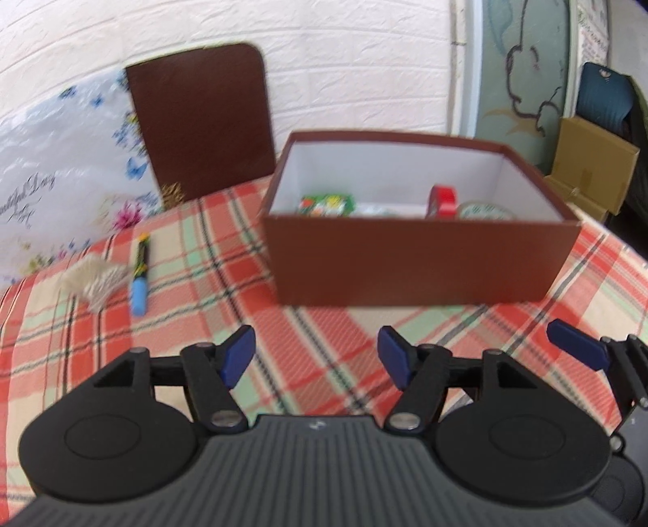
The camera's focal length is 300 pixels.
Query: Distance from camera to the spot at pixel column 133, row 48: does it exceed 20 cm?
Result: yes
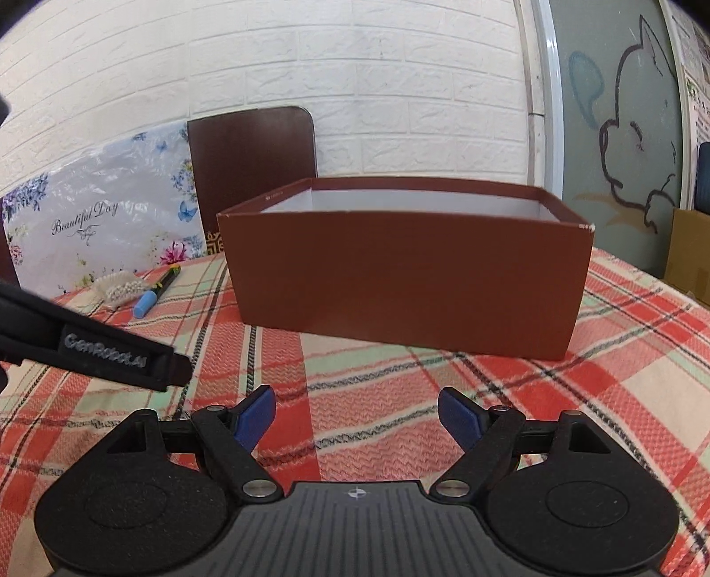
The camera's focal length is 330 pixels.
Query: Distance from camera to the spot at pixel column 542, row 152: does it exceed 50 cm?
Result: yes
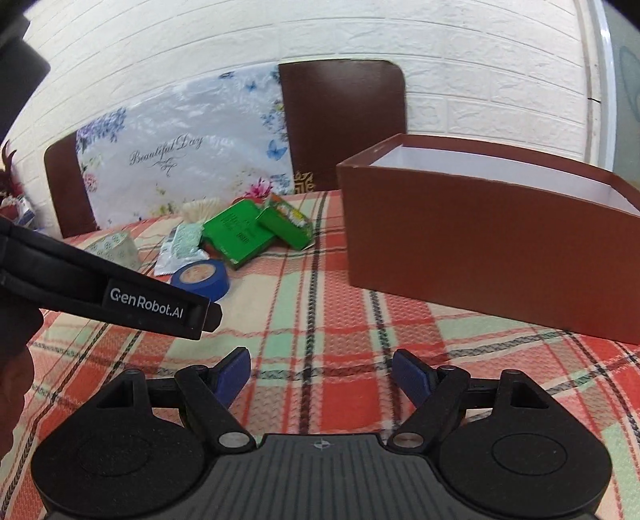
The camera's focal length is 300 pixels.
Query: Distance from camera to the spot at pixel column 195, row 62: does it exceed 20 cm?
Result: yes
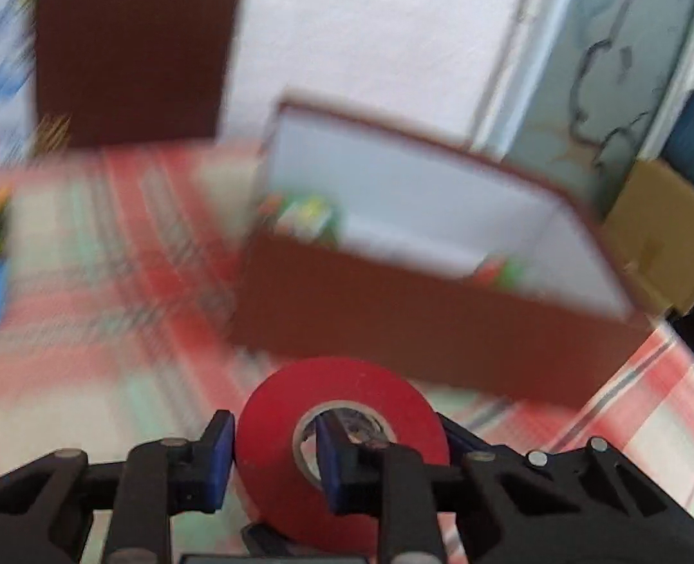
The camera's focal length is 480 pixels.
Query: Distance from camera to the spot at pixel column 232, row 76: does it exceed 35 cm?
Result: yes
